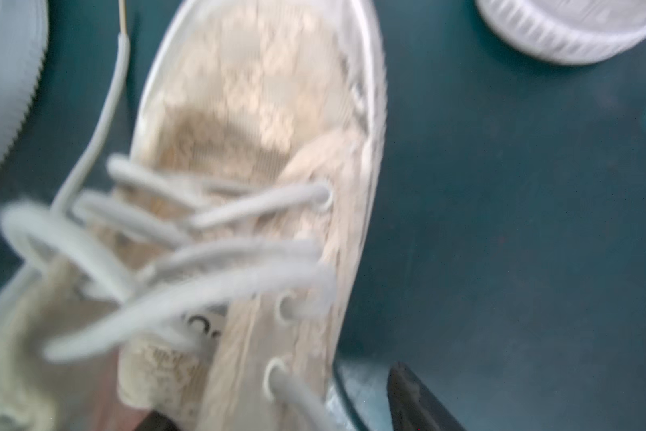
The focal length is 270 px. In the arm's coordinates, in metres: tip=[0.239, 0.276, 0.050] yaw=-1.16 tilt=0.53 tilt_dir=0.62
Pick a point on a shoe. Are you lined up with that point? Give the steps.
Shoe: at (267, 167)
Going straight down, the gripper lands at: (297, 343)
Error right in the picture ≈ -0.008 m
Error up in the picture ≈ 0.073 m
Picture right, in the arm's axes = (cos(yaw), sin(yaw)) = (cos(-1.16), sin(-1.16)) = (0.399, -0.917)
Picture up, in the arm's axes = (-sin(yaw), cos(yaw)) = (0.917, 0.399)
Move = error right * picture right + error up * picture up = -0.008 * (0.399, -0.917) + 0.073 * (0.917, 0.399) = (0.064, 0.036) m
New position = tip + move = (0.239, 0.276) + (0.064, 0.036) = (0.303, 0.312) m
Distance to move = sqrt(0.064^2 + 0.036^2) = 0.073 m
Lined up (within 0.02 m)? 0.073 >= 0.02, so no
